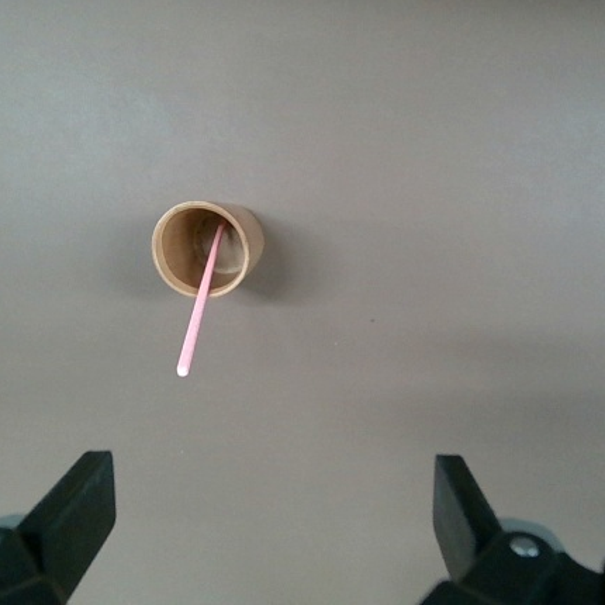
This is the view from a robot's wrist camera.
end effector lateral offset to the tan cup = Left: 11.1 centimetres.
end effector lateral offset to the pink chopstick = Left: 8.0 centimetres.
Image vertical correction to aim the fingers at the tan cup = Up.
